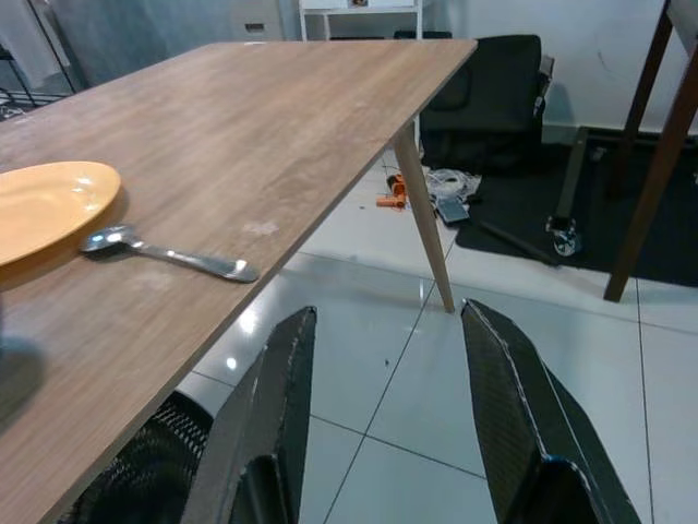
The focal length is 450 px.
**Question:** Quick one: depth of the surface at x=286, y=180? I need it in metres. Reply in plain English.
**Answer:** From the lens, the surface at x=286, y=180 is about 0.42 metres away.

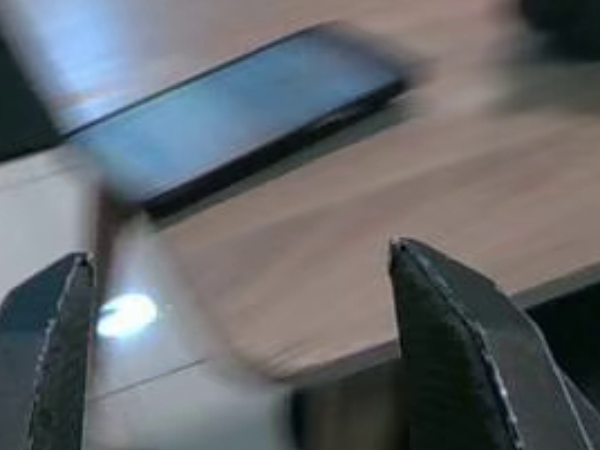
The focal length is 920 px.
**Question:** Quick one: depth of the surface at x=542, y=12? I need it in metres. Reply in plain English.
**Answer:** From the lens, the surface at x=542, y=12 is about 0.44 metres away.

